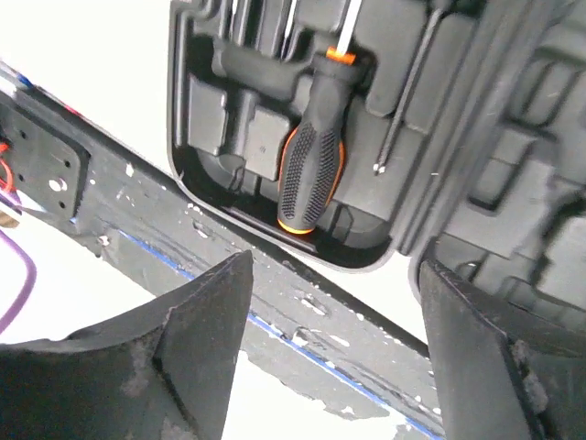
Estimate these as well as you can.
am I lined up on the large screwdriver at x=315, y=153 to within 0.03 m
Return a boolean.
True

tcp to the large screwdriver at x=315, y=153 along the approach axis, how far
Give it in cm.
7.0 cm

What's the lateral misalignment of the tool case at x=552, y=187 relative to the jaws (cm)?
Right by 9.7 cm

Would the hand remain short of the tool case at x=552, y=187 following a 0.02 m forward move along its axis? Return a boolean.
True

